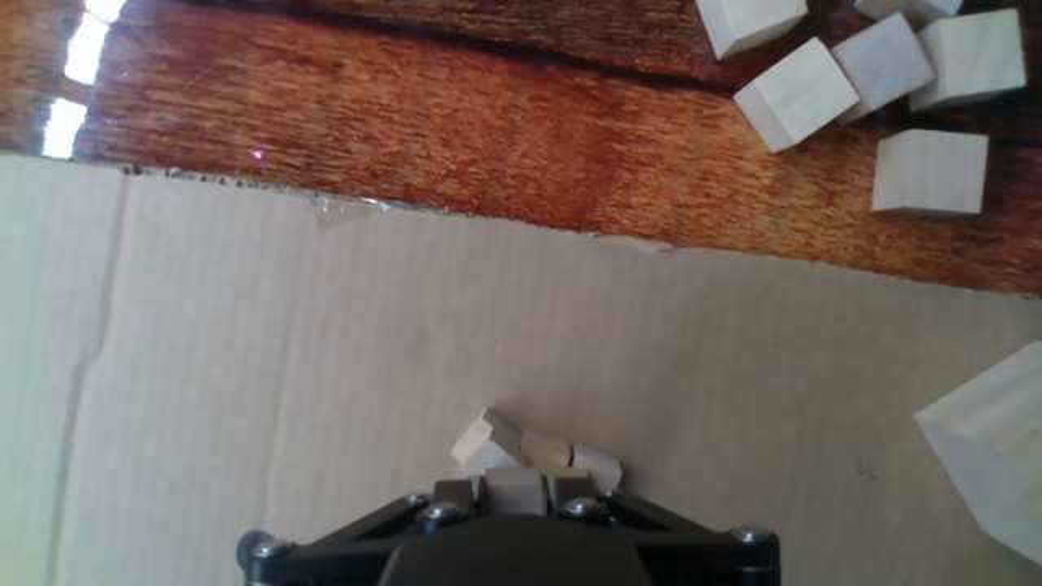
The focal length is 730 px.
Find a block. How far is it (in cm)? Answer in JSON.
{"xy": [801, 95], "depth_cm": 28.6}
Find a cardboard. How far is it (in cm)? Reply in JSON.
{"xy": [258, 358], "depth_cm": 31.6}
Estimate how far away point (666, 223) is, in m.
0.317
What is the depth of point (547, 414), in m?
0.314
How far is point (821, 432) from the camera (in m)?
0.313
